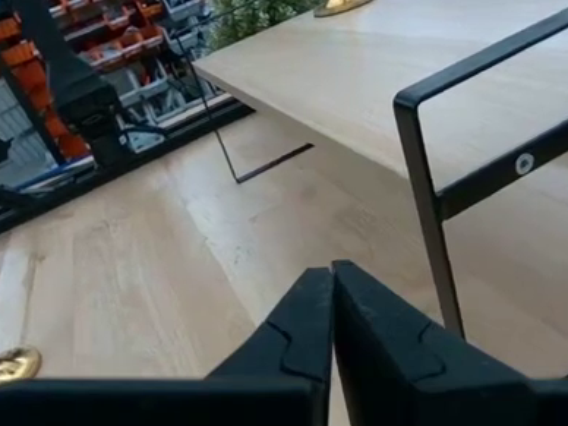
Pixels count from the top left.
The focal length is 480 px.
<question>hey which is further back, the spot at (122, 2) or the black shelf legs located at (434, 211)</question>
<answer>The spot at (122, 2)</answer>
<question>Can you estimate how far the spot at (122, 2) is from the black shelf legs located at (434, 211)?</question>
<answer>253.9 cm</answer>
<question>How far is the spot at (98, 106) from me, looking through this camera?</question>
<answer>66.8 cm</answer>
